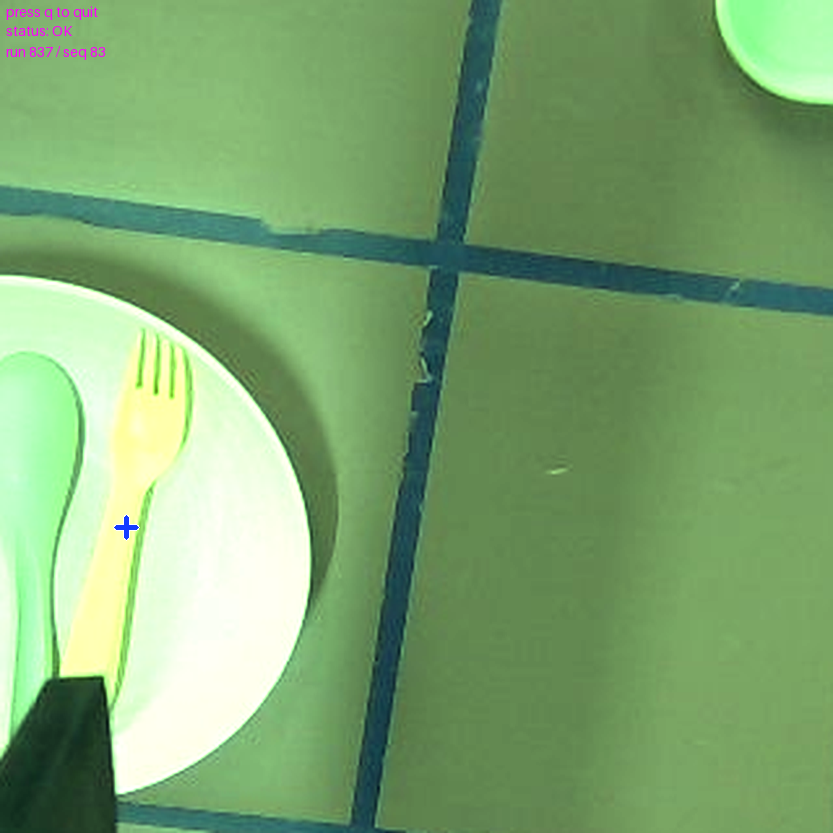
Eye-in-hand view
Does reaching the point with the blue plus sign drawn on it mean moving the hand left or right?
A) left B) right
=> A)
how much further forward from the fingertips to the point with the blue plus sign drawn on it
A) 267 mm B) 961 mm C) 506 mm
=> A)
